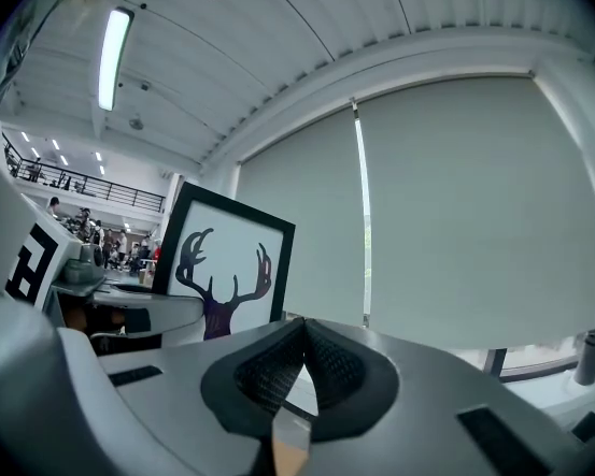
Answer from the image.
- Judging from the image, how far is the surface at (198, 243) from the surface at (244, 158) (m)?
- Roughly 2.519 m.
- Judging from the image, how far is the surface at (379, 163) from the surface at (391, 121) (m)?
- Roughly 0.418 m.
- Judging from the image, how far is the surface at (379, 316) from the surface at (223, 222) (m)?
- Roughly 1.105 m.
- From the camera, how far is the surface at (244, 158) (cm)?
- Roughly 226.6 cm.
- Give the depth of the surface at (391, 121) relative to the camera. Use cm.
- Roughly 103.9 cm.
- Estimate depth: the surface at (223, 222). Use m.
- Roughly 0.182 m.
